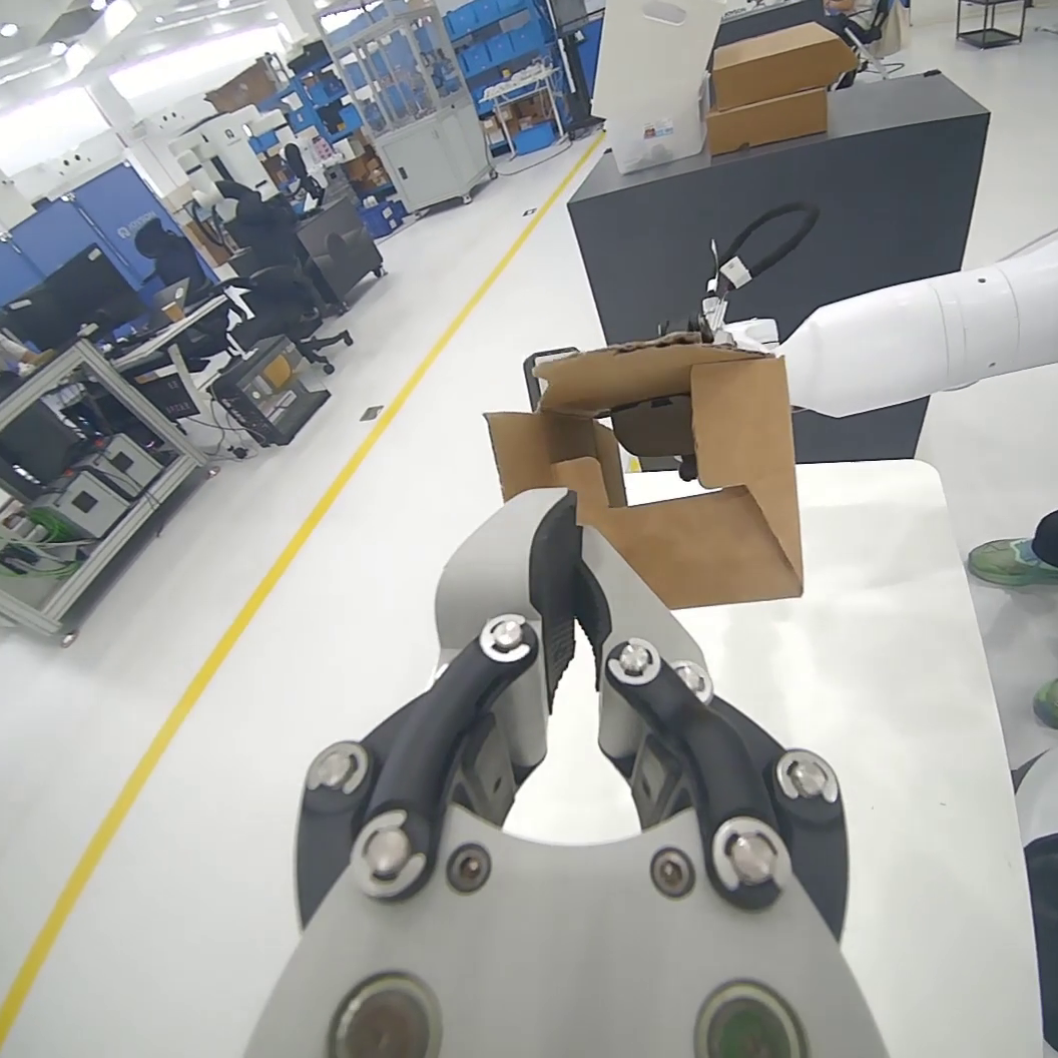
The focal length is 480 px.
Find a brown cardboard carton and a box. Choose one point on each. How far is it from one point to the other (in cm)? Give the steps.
Brown cardboard carton: pixel (806, 56), depth ≈ 73.4 cm
Box: pixel (797, 115), depth ≈ 79.5 cm
Gap in the image plane ≈ 6.0 cm
Depth gap = 79.5 − 73.4 = 6.1 cm
Total distance = √(gap in the image plane² + depth gap²) = √(6.0² + 6.1²) = 8.6 cm
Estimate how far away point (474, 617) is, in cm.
10.0
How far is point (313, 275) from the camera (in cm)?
354.2
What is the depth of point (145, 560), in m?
2.39
